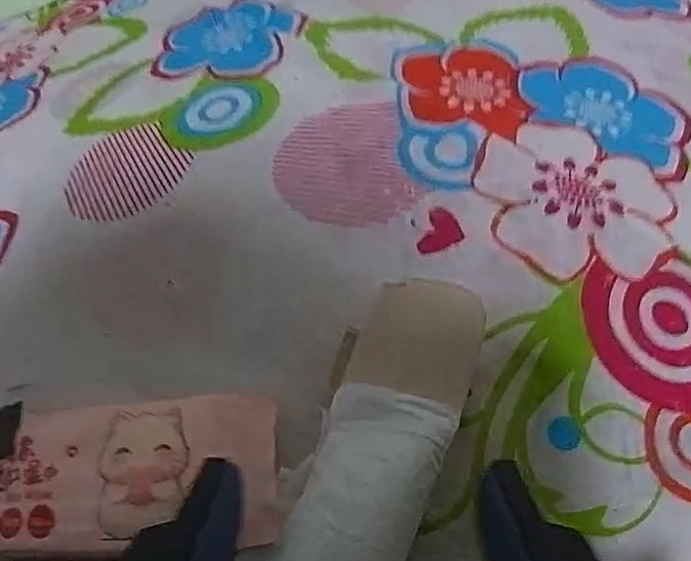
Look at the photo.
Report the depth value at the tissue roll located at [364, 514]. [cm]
Roughly 11.4 centimeters from the viewpoint.
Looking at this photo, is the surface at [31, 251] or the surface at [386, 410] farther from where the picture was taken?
I think the surface at [31, 251].
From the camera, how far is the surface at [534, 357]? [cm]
Its depth is about 15.1 centimeters.
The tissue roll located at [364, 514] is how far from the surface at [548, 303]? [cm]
About 8.1 centimeters.
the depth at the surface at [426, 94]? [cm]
That's 22.5 centimeters.
